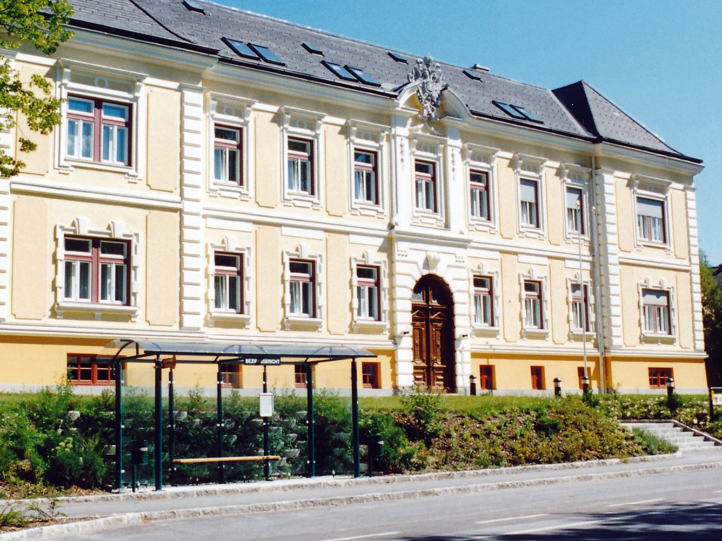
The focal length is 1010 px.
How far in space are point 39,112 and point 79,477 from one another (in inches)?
354

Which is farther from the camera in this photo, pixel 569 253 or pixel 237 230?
pixel 569 253

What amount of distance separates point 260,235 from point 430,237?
673 centimetres

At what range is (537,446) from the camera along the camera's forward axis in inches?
946

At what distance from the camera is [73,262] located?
26136mm

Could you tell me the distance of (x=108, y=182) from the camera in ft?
88.2

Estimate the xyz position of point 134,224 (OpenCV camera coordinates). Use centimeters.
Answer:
(-610, -123, 2711)

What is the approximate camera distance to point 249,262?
97.0 feet

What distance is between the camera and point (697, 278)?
4317 cm

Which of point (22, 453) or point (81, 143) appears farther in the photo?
point (81, 143)

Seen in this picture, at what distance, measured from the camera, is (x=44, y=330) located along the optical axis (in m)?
25.0

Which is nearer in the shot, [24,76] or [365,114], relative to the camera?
[24,76]

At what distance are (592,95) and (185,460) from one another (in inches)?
1184

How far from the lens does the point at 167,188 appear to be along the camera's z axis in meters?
27.9

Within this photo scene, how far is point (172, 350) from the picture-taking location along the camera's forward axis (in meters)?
18.2

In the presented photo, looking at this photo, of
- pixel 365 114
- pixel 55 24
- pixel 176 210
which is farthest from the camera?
pixel 365 114

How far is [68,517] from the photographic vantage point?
14657mm

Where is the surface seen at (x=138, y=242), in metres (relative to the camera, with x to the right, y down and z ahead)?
(-5.98, -0.75, 27.04)

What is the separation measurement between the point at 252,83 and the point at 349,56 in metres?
6.82

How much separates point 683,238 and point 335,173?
18.0 metres

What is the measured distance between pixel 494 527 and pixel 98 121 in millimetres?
17674

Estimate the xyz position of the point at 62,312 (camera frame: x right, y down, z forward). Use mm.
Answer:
(-7582, 1077, 25511)

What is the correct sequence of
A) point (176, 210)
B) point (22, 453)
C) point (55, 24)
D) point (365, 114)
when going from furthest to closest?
point (365, 114)
point (176, 210)
point (55, 24)
point (22, 453)
